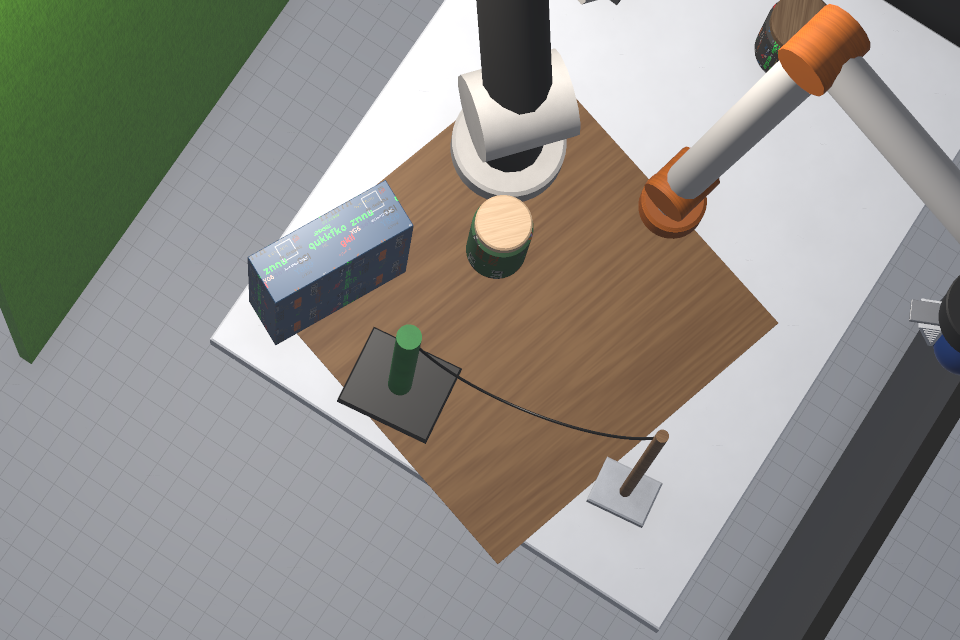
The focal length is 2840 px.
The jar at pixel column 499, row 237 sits 302 cm from the camera.
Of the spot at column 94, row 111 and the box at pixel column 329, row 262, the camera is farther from the spot at column 94, row 111.
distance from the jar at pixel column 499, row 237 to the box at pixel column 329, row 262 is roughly 20 cm
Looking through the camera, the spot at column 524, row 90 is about 294 cm away.
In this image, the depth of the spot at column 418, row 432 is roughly 307 cm.
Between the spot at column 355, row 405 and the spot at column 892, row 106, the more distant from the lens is the spot at column 355, row 405.
